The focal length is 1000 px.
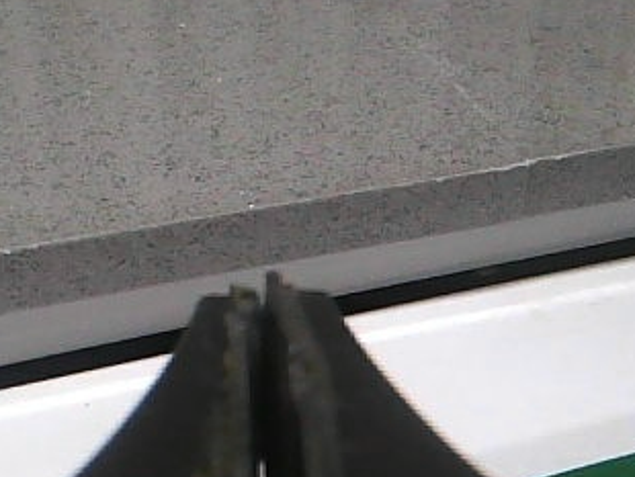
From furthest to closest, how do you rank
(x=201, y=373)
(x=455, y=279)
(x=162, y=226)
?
(x=455, y=279), (x=162, y=226), (x=201, y=373)

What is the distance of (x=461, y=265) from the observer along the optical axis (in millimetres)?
641

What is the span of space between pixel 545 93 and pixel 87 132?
0.975 feet

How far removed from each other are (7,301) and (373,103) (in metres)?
0.26

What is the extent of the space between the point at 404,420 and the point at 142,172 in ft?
1.64

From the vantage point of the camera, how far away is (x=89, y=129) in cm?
60.8

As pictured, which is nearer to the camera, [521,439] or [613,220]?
[521,439]

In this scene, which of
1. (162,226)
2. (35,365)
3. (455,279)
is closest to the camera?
(162,226)

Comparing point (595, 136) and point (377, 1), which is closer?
point (595, 136)

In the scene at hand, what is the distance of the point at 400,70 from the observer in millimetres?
683

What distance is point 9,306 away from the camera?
1.749 feet

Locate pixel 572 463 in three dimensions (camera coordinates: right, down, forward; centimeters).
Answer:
(12.7, 11.1, 53.1)

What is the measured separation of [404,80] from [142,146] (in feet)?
0.61

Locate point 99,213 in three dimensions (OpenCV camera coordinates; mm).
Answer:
(-118, -13, 540)

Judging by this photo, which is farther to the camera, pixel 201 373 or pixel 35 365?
pixel 35 365

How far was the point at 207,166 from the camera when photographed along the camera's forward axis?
22.81 inches

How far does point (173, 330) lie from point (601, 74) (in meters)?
0.33

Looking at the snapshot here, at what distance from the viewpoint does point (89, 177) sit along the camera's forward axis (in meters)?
0.57

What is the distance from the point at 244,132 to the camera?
0.61 metres

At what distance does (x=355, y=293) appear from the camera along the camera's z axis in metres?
0.63

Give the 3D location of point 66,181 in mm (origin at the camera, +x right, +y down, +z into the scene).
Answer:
(-142, -32, 563)

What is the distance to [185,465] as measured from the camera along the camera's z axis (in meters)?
0.08
